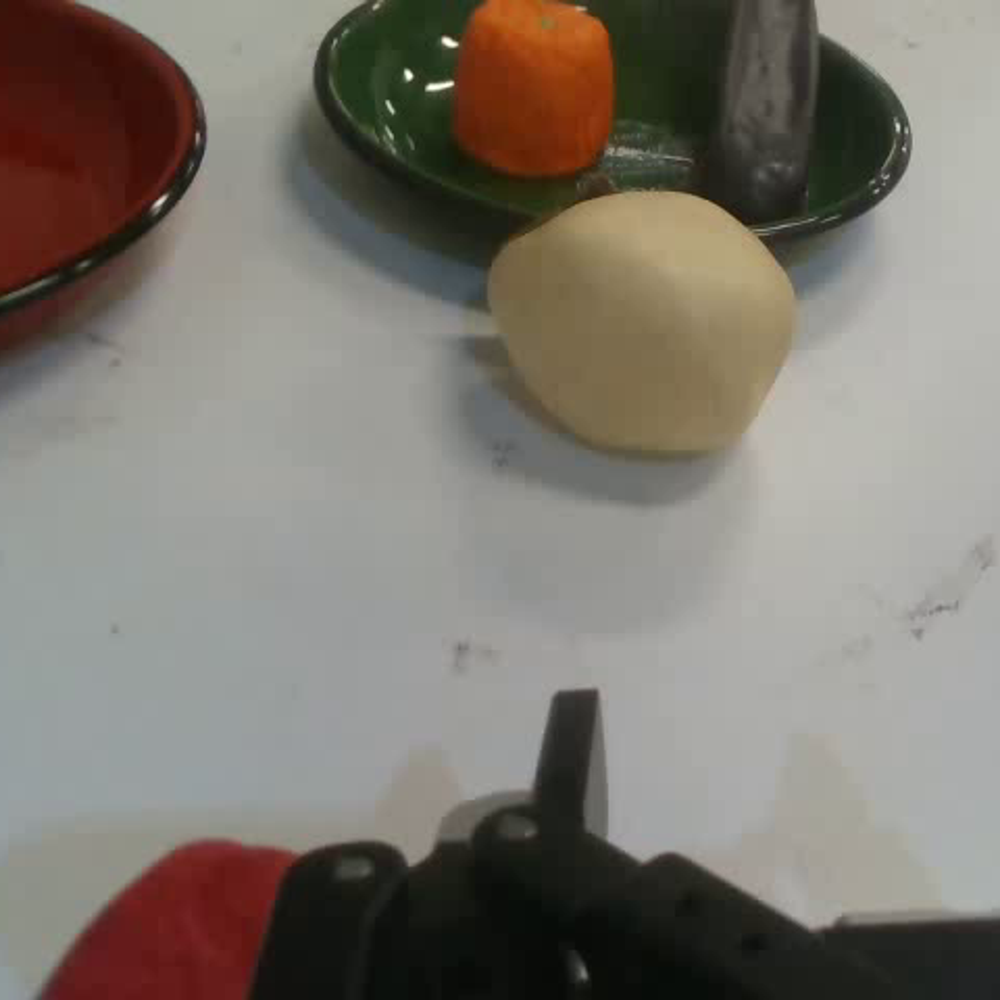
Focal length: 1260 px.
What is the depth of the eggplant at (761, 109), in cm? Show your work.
Real span ~ 3.5 cm
Endpoints: (718, 104), (813, 116)
Span in the image = sqrt((813 - 718)**2 + (116 - 104)**2) = 96 px
Depth = focal length * real span / span in the image = 1260 * 3.5 / 96 = 45.9 cm
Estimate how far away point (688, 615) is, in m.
0.327
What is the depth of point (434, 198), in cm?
41.1
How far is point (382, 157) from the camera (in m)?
0.415
